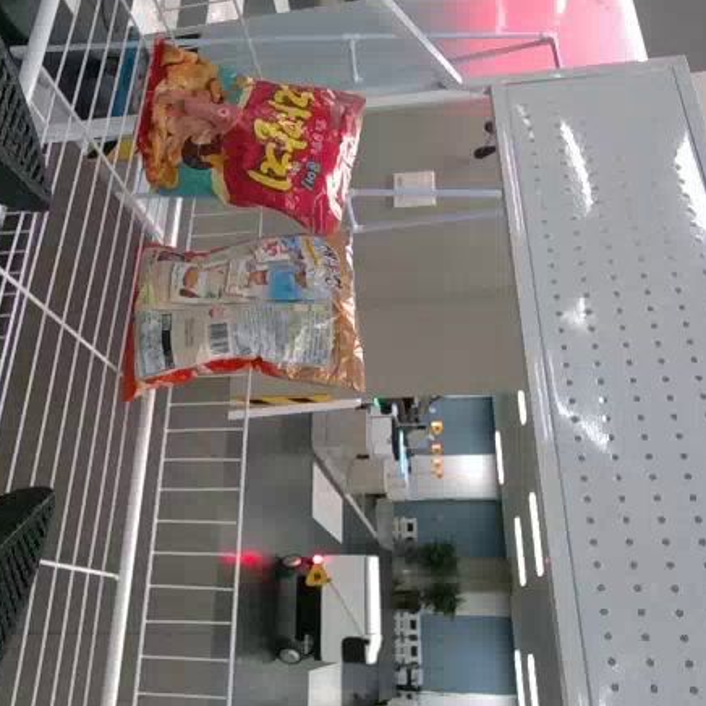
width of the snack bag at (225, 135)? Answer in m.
0.129
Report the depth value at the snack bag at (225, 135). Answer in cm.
60.6
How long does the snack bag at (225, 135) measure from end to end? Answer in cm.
20.9
